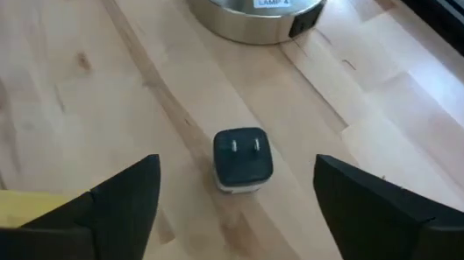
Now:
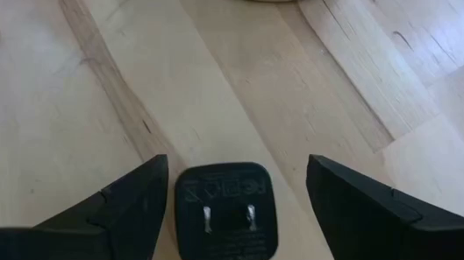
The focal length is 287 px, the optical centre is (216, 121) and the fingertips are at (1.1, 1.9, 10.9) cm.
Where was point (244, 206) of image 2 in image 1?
[253, 147]
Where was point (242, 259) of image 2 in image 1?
[253, 177]
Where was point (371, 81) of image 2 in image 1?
[330, 91]
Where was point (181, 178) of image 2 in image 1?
[216, 136]
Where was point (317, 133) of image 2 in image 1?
[298, 122]
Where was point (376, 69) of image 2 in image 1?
[333, 83]
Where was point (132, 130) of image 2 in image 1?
[177, 123]
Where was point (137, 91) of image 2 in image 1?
[179, 101]
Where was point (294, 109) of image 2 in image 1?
[282, 109]
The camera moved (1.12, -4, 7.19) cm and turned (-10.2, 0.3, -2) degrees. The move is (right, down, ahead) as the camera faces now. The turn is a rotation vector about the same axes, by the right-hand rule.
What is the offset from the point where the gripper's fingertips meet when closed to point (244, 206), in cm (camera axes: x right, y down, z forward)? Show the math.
Same point in image 1: (253, 147)
Lens distortion: small
With the camera's turn undone = (253, 147) rotated by (10.2, -0.3, 2) degrees = (251, 97)
Parallax in y = 97 - 206 = -109 px
Pixels from centre = 97 - 121 = -24 px
Depth = (focal length · move down - pixels from centre · move ahead) / parallax = (287 · (-4) - (-24) · 7.19) / (-109) = (-1148 - (-172.56)) / (-109) = -975.44 / (-109) = 8.9 cm
Right of the camera = (x - centre x) · depth / focal length = (244 - 216) · 8.9 / 287 = 0.9 cm
Down from the camera = (y - centre y) · depth / focal length = (206 - 121) · 8.9 / 287 = 2.6 cm
From the fingertips = (right, down, depth) - fingertips = (0.9, 2.6, 8.9) - (1.1, 1.9, 10.9) = (-0.2, 0.7, -2.0) cm
Is that point where the fingertips would close? yes
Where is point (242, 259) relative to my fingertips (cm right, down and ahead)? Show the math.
Same point in image 1: (253, 177)
Lens distortion: small
With the camera's turn undone = (253, 177) rotated by (10.2, -0.3, 2) degrees = (250, 126)
Parallax in y = 126 - 259 = -133 px
Pixels from centre = 126 - 121 = 5 px
Depth = (focal length · move down - pixels from centre · move ahead) / parallax = (287 · (-4) - 5 · 7.19) / (-133) = (-1148 - 35.95) / (-133) = -1183.95 / (-133) = 8.9 cm
Right of the camera = (x - centre x) · depth / focal length = (242 - 216) · 8.9 / 287 = 0.8 cm
Down from the camera = (y - centre y) · depth / focal length = (259 - 121) · 8.9 / 287 = 4.3 cm
From the fingertips = (right, down, depth) - fingertips = (0.8, 4.3, 8.9) - (1.1, 1.9, 10.9) = (-0.3, 2.4, -2.0) cm
Is that point where the fingertips would close? maybe
